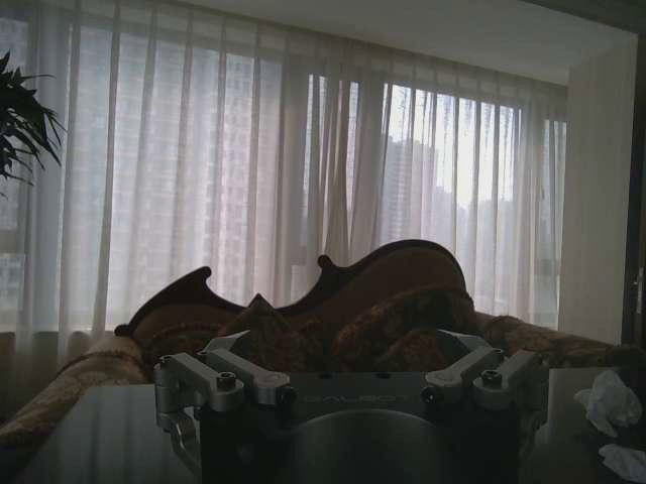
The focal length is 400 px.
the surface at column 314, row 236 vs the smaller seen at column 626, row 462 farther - the surface at column 314, row 236
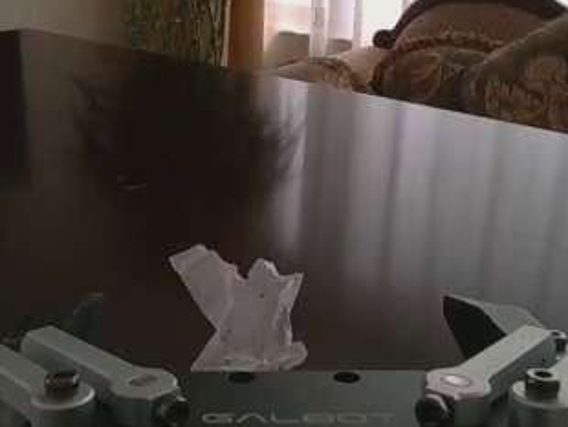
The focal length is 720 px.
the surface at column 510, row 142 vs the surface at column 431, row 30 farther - the surface at column 431, row 30
